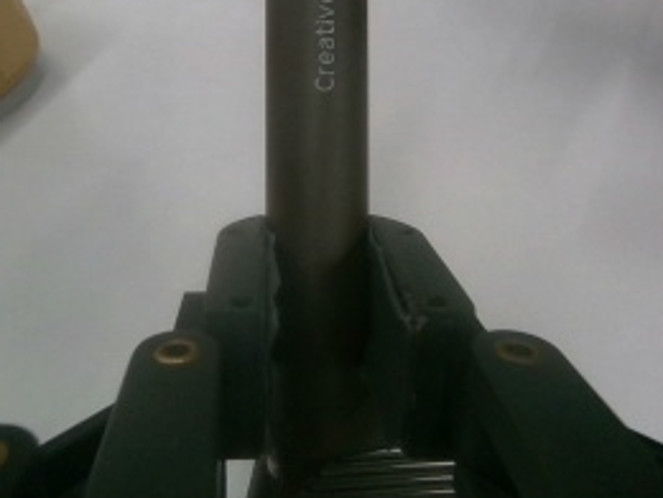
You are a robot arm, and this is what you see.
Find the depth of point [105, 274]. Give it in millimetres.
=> 196 mm
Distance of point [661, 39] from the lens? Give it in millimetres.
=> 339 mm
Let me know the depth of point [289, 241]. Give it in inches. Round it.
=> 3 in
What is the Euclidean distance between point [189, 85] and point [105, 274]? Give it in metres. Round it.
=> 0.10 m
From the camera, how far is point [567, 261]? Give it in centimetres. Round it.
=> 25 cm
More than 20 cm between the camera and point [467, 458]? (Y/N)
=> N
